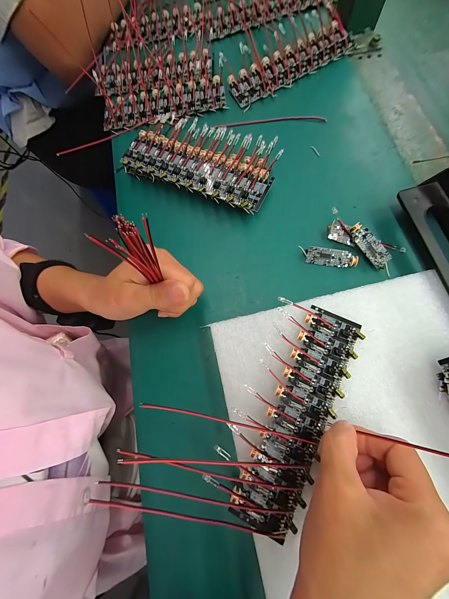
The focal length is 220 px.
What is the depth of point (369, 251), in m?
0.20
